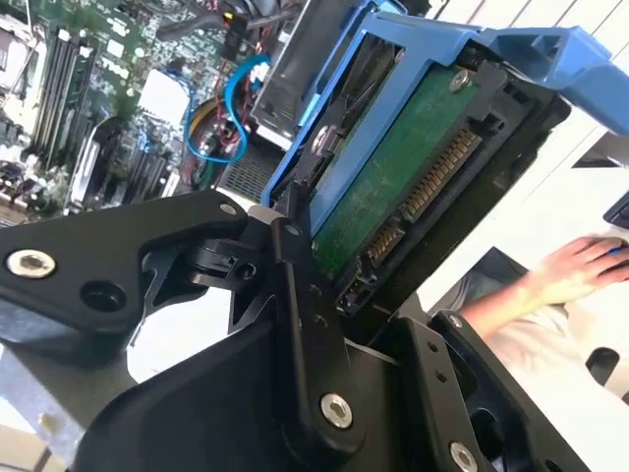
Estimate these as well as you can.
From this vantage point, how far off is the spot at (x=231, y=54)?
~38.8 cm.
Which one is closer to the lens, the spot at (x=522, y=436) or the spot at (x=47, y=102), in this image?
The spot at (x=522, y=436).
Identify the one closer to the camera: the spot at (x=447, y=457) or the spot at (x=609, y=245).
The spot at (x=447, y=457).
